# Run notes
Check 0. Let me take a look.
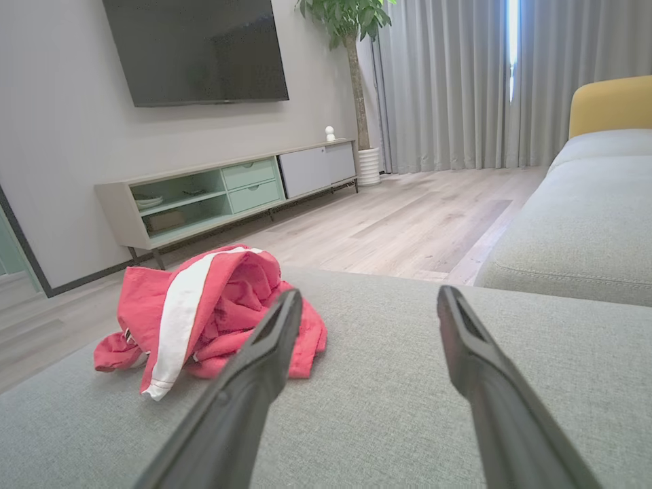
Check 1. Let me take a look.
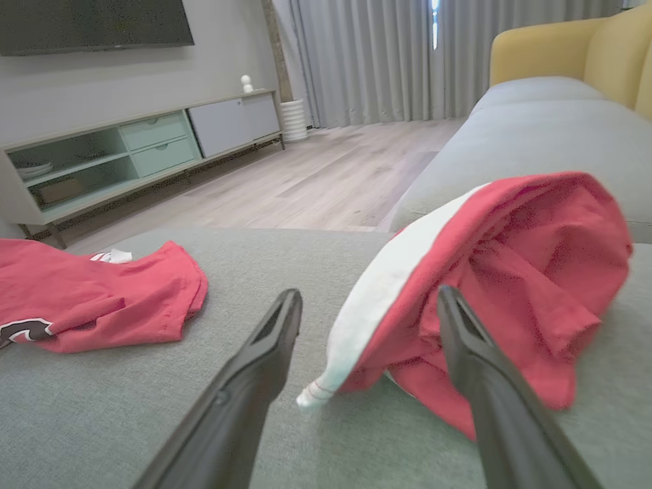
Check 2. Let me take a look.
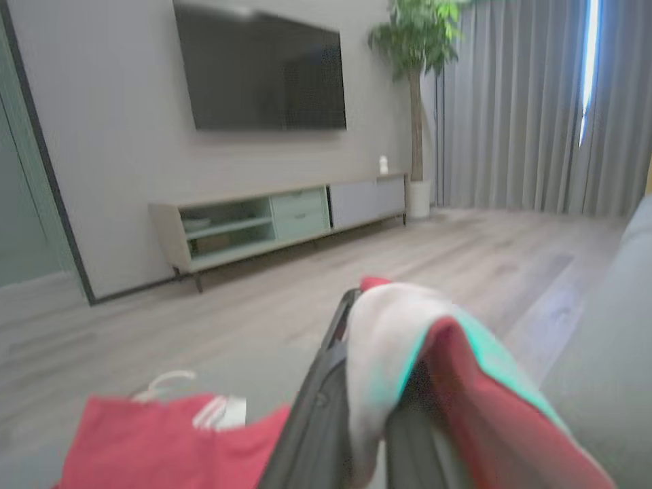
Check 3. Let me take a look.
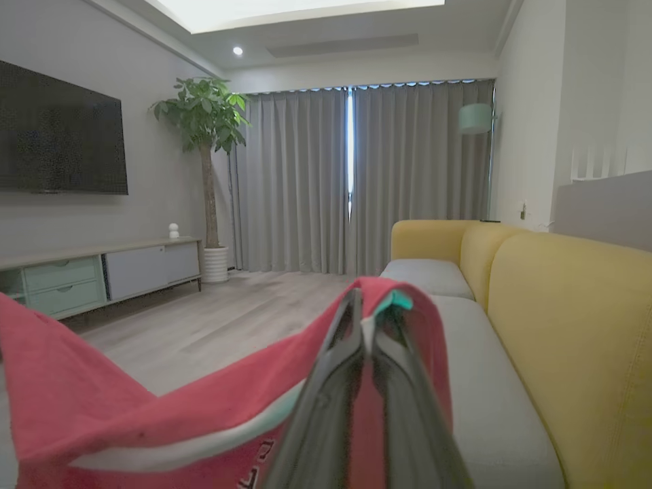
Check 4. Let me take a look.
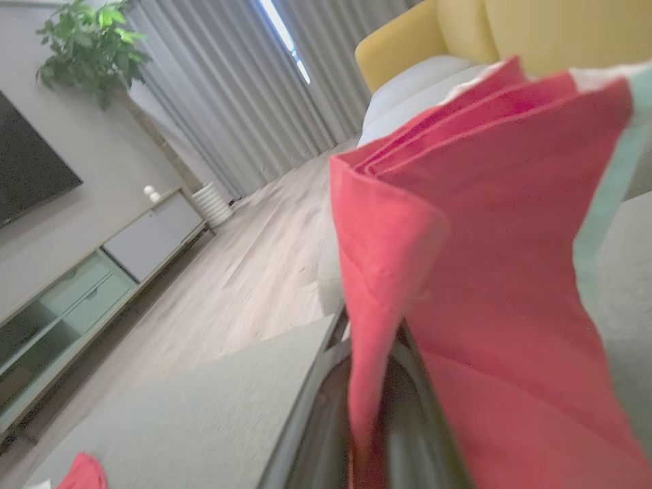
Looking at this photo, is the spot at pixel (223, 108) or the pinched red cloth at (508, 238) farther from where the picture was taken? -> The spot at pixel (223, 108)
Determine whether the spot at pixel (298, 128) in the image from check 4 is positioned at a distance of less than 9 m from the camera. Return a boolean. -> True
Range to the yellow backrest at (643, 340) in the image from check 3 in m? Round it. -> Roughly 0.4 m
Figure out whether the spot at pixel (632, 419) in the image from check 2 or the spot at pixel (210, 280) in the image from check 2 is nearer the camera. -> The spot at pixel (632, 419) in the image from check 2
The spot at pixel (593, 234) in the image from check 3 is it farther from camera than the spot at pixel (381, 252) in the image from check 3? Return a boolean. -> False
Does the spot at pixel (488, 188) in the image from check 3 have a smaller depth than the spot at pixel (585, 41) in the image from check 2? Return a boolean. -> False
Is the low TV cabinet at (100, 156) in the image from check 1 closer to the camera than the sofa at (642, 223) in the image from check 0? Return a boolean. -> False
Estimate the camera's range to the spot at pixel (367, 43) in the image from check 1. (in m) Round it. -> Roughly 3.4 m
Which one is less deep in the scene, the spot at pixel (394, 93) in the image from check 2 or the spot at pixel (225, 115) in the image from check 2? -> The spot at pixel (225, 115) in the image from check 2
